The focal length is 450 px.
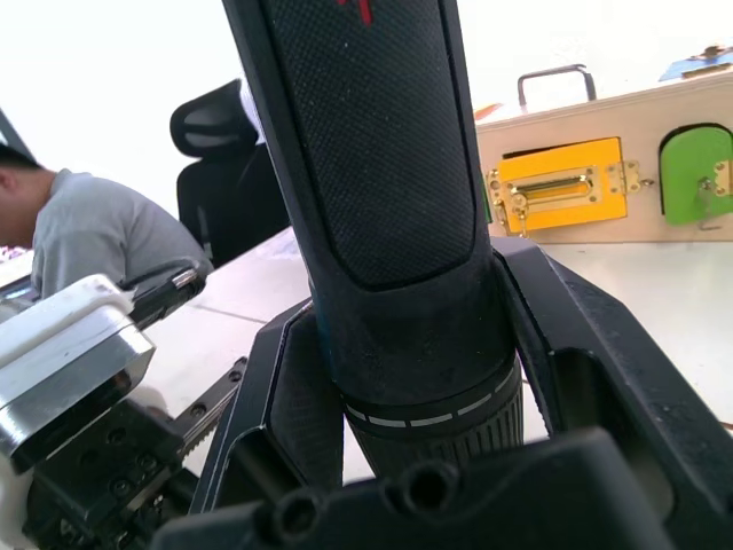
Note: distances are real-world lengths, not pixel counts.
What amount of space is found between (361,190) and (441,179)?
0.012 meters

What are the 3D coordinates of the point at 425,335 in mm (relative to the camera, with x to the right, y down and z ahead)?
(9, 10, 72)

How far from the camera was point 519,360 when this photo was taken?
8.1 centimetres

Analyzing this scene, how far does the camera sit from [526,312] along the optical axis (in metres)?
0.064

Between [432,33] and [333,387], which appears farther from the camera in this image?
[333,387]

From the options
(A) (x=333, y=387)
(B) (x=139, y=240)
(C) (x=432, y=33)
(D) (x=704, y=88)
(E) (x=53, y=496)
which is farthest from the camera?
(B) (x=139, y=240)

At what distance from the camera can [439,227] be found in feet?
0.218

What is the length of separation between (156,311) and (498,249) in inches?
3.18

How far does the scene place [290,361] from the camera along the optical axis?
7.5 centimetres

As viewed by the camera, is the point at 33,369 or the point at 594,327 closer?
the point at 594,327

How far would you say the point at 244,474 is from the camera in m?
0.061

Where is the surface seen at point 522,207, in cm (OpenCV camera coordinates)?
(15.2, -6.3, 43.8)

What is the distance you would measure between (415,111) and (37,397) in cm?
10.2

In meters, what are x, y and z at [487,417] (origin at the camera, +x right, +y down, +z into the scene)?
(0.022, 0.026, 0.080)

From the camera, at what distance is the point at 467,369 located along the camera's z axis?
0.247ft

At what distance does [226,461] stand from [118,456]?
0.101 meters

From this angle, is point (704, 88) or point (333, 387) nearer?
point (333, 387)

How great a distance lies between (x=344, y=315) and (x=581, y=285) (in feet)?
0.122

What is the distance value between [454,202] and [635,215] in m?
0.419

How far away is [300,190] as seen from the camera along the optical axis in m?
0.064

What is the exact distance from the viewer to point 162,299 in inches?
4.34

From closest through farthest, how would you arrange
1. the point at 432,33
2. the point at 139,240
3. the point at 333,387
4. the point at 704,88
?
1. the point at 432,33
2. the point at 333,387
3. the point at 704,88
4. the point at 139,240

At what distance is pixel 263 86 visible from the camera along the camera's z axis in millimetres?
60
